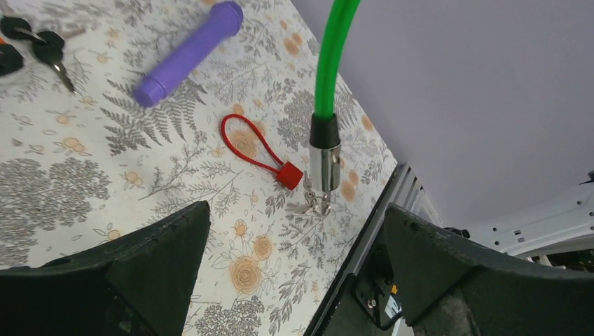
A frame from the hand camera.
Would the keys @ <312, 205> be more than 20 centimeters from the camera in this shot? yep
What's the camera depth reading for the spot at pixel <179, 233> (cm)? 11.0
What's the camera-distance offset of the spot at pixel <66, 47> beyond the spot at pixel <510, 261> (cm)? 22.9
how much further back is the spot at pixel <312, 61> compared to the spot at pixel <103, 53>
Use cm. 29.6
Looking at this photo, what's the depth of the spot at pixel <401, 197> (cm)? 66.5
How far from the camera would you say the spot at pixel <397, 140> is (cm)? 73.2
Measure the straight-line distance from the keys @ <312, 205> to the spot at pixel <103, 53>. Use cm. 32.9
